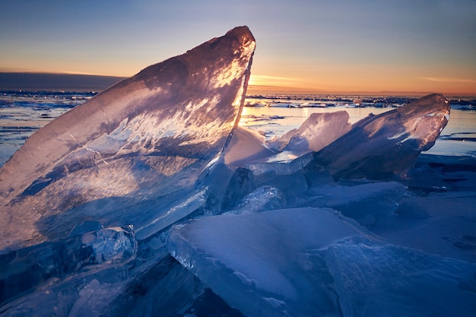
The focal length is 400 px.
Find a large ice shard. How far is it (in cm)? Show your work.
Location: (386, 141)
Edge pixels: (312, 165), (449, 110)
Span in pixels = sqrt((449 - 312)**2 + (165 - 110)**2) = 148 px
Real span ~ 90.0 cm
Distance from the camera = focal length * real span / span in pixels = 400 * 90.0 / 148 = 243.2 cm
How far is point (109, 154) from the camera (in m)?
1.684
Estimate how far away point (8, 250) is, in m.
1.532
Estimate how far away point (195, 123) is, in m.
1.870
